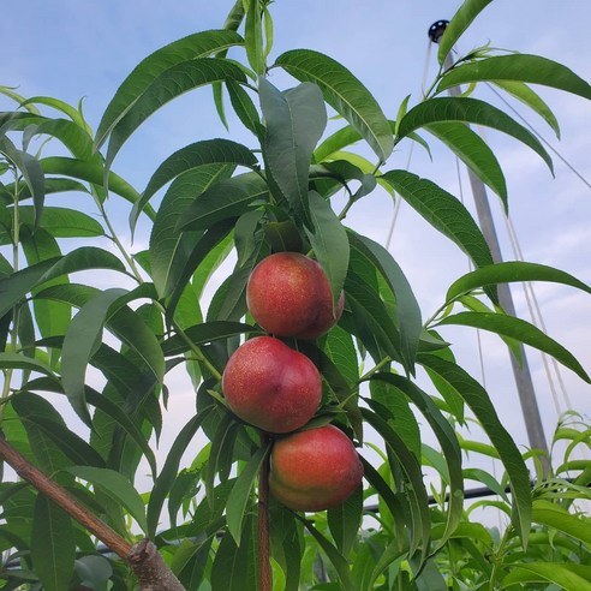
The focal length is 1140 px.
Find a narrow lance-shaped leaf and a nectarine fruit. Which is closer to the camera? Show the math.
Narrow lance-shaped leaf: at (494, 435), depth ≈ 80.8 cm
Nectarine fruit: at (272, 384), depth ≈ 70.4 cm
Compare the depths: 70.4 < 80.8
Closer: nectarine fruit
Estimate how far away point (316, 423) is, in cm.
74.1
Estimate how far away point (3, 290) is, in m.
0.769
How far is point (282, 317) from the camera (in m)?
0.734
